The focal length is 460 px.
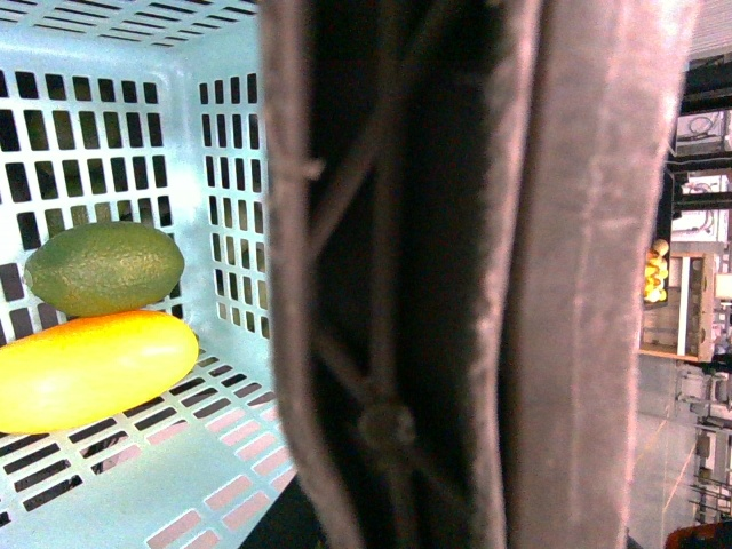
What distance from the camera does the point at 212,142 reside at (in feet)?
1.018

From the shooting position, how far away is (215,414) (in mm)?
290

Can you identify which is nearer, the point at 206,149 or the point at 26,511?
the point at 26,511

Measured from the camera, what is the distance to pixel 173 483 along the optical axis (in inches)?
9.48

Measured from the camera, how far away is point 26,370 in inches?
9.44

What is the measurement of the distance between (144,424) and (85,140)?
179 mm

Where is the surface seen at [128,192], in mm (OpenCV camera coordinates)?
(-155, -58, 297)

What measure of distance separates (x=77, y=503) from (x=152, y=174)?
199 mm

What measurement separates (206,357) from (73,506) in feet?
0.444

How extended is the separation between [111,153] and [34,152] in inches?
1.59

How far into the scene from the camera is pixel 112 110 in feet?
0.922

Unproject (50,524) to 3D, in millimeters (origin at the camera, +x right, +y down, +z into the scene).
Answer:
(-152, 118, 219)

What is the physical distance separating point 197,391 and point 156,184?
14.5cm

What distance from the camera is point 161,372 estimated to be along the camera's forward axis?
0.276m

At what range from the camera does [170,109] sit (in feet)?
1.000

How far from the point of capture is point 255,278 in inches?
12.67

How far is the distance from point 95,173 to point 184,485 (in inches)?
7.71

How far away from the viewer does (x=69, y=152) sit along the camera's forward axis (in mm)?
268

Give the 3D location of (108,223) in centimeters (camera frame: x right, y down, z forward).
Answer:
(-15.4, -3.4, 27.1)
